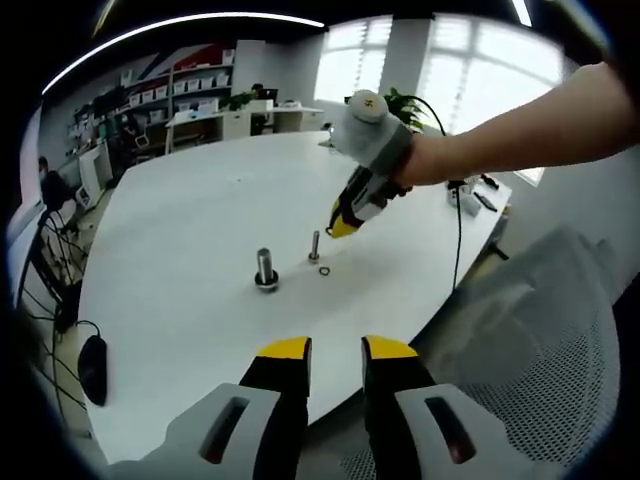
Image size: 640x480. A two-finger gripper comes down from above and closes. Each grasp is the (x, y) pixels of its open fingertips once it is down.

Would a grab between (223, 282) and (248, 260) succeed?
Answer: No

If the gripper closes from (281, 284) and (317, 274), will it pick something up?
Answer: No

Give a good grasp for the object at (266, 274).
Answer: [[253, 269], [278, 268]]

